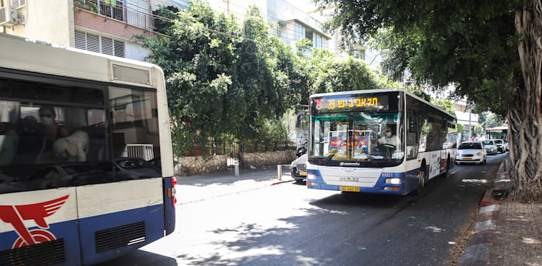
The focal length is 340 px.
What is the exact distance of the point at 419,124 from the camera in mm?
10156

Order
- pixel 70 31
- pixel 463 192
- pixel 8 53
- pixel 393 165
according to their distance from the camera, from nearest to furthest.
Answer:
pixel 8 53 < pixel 393 165 < pixel 463 192 < pixel 70 31

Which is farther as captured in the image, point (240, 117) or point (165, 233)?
point (240, 117)

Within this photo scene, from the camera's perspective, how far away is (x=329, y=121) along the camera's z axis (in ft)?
30.5

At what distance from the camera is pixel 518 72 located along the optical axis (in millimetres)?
9469

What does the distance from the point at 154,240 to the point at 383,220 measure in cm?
491

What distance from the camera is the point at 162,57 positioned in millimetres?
14750

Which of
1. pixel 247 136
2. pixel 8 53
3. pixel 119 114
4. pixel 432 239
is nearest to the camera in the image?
pixel 8 53

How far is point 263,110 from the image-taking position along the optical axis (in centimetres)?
1734

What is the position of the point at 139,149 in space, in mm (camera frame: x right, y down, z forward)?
(-1811, 229, 4762)

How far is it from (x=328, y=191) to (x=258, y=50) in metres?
8.26

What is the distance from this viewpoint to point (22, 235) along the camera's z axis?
3.55 metres

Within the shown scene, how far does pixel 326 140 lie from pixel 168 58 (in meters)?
9.10

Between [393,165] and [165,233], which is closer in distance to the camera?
[165,233]

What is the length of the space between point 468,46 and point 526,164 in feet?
13.1

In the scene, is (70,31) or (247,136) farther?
(247,136)

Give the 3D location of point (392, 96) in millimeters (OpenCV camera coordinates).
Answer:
(3054, -910, 8656)

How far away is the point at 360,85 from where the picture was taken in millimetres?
21312

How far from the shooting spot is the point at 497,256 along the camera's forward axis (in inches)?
193

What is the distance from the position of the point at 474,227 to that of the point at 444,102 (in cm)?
3449

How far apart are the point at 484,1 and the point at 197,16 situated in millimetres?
12203

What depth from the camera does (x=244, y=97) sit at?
15148mm

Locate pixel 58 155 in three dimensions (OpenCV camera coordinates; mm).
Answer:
(-2401, 249, 3896)
